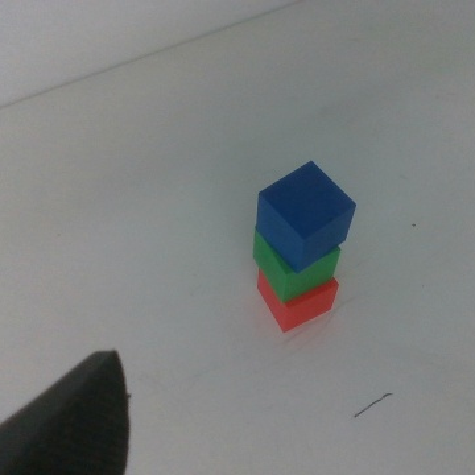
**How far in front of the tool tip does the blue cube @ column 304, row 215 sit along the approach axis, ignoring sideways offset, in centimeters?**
28.0 centimeters in the pointing direction.

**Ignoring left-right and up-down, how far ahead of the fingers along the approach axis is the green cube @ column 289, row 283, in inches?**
About 12.0 inches.

